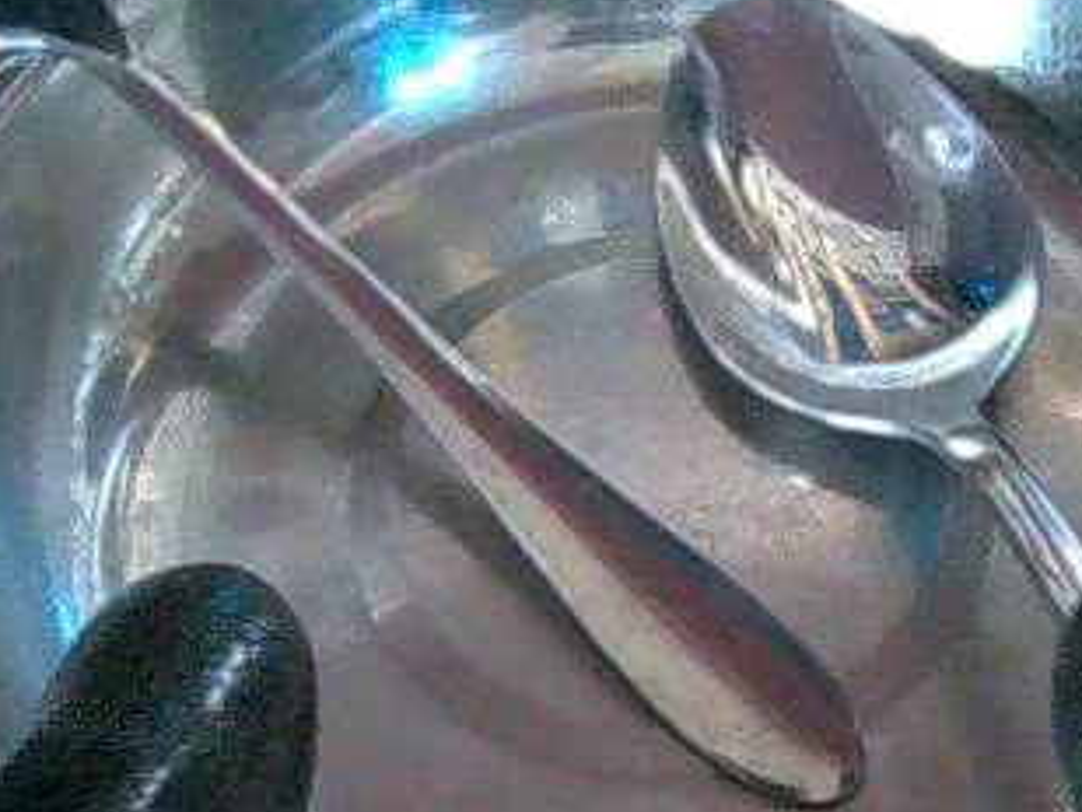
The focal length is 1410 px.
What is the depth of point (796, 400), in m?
0.158
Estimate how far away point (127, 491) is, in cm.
16.2
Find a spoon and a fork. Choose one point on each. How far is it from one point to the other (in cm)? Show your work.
Spoon: pixel (856, 218), depth: about 16.1 cm
Fork: pixel (502, 456), depth: about 15.1 cm
Difference in the image plane: about 4.9 cm
Depth difference = 16.1 - 15.1 = 1.0 cm
Distance = sqrt(difference in the image plane^2 + depth difference^2) = sqrt(4.9^2 + 1.0^2) = 5.0 cm
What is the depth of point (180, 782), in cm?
7.9
